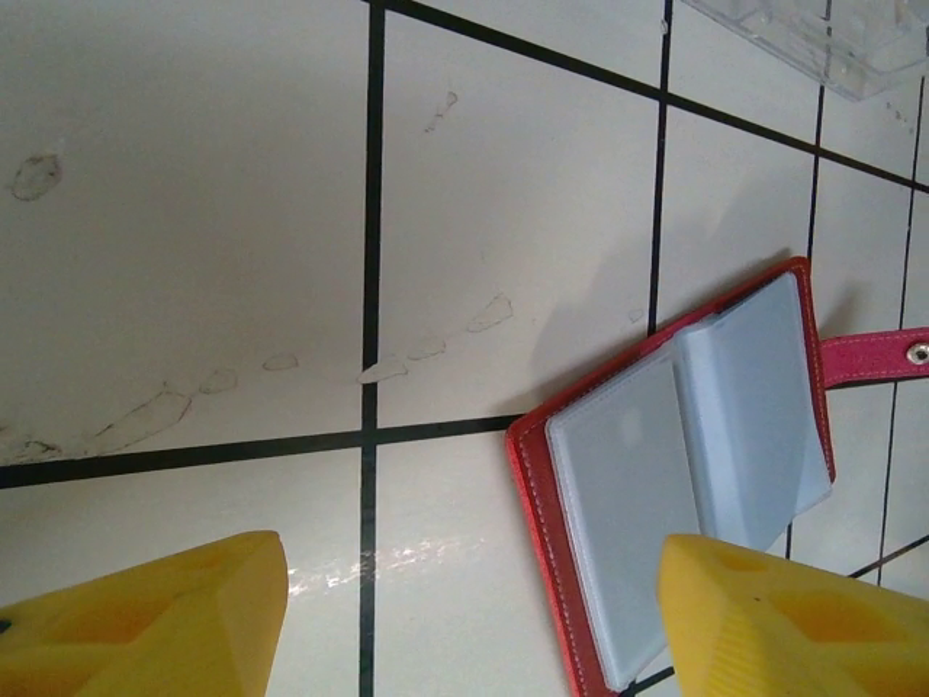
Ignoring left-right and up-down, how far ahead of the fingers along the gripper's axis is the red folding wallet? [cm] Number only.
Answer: 14.5
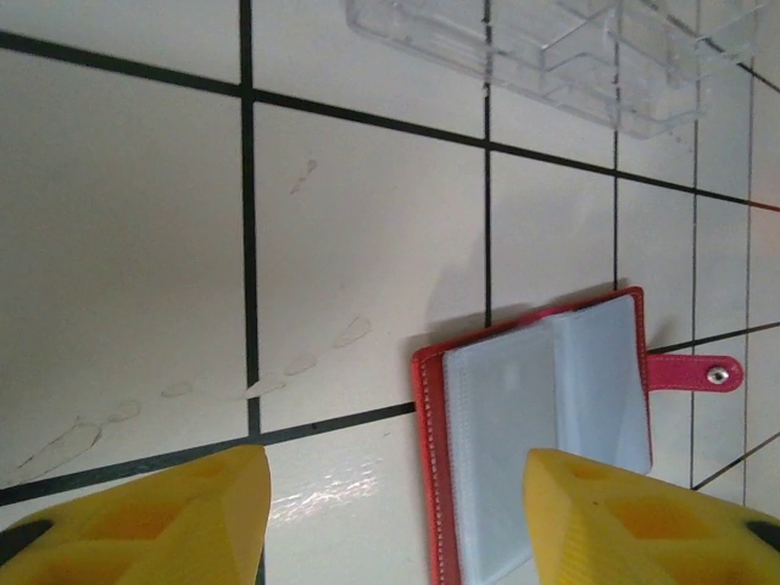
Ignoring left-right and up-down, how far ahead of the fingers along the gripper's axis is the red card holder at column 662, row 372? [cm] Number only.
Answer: 15.4
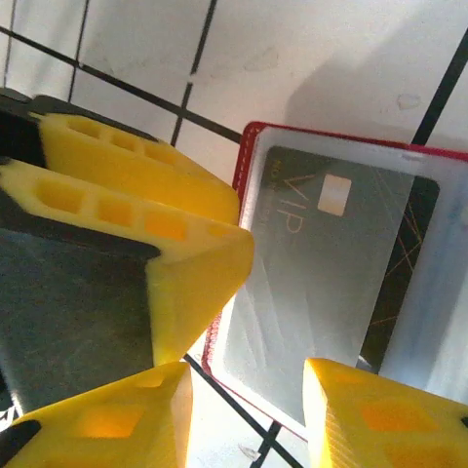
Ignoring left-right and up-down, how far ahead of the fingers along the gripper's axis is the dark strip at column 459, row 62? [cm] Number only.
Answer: 4.5
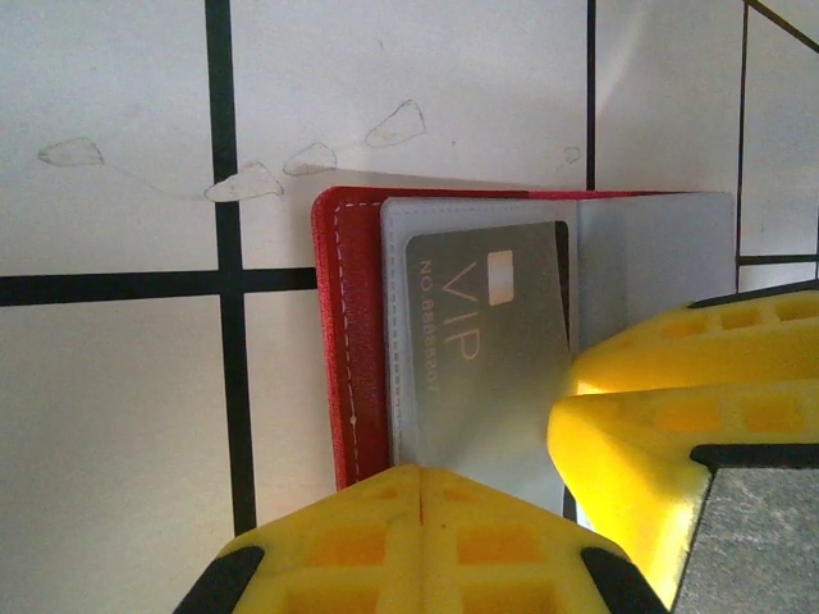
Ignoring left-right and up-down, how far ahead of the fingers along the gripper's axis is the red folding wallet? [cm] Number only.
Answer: 1.5
